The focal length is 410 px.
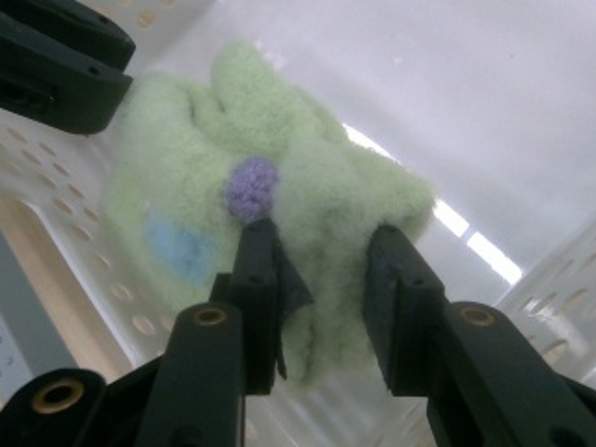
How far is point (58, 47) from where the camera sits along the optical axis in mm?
106

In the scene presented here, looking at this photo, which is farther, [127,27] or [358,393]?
[127,27]

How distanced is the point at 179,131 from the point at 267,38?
118mm

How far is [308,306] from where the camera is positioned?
0.301ft

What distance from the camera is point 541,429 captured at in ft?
0.155

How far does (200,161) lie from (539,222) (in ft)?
0.400

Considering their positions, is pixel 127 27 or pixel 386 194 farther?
pixel 127 27

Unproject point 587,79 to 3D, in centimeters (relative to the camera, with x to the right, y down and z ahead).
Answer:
(10.8, -5.4, 15.4)

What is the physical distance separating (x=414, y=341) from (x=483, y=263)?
0.090m

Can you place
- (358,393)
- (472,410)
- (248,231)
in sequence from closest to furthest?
(472,410) → (248,231) → (358,393)

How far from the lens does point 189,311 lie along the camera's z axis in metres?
0.066

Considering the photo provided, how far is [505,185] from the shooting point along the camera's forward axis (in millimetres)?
153

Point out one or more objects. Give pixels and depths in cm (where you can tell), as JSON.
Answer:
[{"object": "purple knob", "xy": [252, 187], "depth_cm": 9.0}, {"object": "basket", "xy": [595, 287]}, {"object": "plush toy", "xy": [185, 159], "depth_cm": 9.4}]

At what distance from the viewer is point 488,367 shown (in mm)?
56

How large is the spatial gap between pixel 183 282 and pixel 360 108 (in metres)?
0.112

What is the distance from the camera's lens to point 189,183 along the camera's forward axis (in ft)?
0.300

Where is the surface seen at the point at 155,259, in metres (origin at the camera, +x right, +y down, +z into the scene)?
(-0.036, 0.009, 0.100)

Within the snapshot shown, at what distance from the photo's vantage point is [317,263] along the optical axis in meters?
0.088
